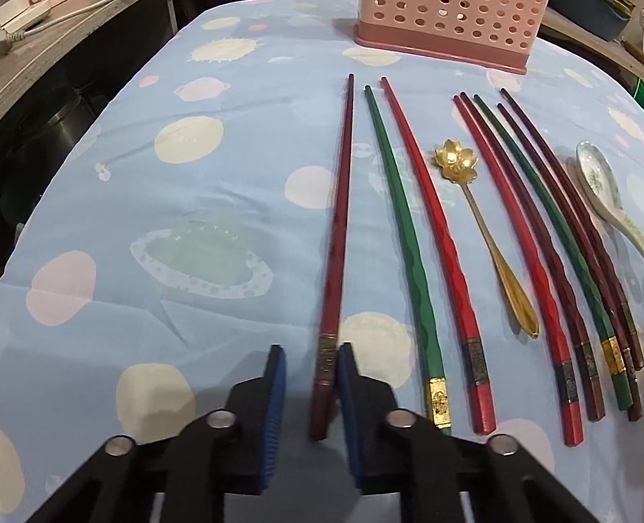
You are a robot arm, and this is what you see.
**Depth comparison between pixel (351, 508) and pixel (283, 273): which is farther?**
pixel (283, 273)

**Say how far pixel (283, 273) is from pixel (548, 138). Use millimetres. Leave out the unit.**
224

**Compute the depth of pixel (330, 190) in camera coordinates. Use millimetres. Leave out the unit.**
170

**From the camera, how far is pixel (351, 216), in millimetres? Leave out the unit.**
162

**Compared to pixel (331, 346), how much farther from the lens is pixel (548, 138), in millimetres? Leave out the unit.**
79

